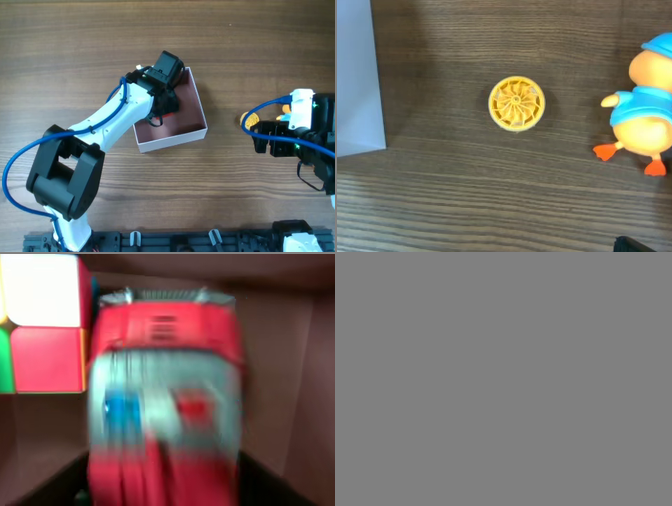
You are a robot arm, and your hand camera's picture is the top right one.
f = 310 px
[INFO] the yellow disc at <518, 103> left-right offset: Right by 4.7 cm
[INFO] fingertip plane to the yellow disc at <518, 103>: 19.9 cm
